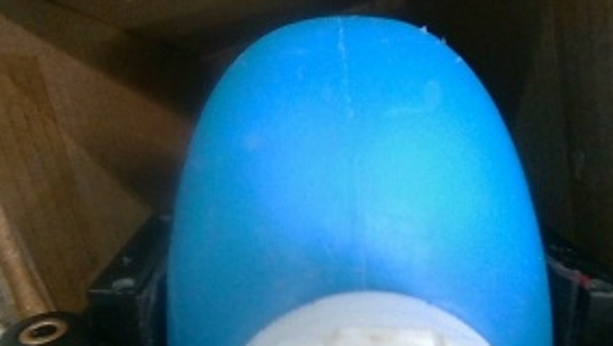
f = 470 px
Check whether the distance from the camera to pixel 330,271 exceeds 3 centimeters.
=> Yes
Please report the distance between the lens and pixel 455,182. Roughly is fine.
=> 7 centimeters
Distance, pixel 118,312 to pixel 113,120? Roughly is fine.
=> 6 centimeters
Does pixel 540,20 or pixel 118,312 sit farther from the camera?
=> Pixel 540,20
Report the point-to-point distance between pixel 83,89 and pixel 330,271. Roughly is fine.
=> 7 centimeters
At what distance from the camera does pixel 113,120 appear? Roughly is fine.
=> 12 centimeters
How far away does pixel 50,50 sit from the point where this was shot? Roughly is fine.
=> 9 centimeters
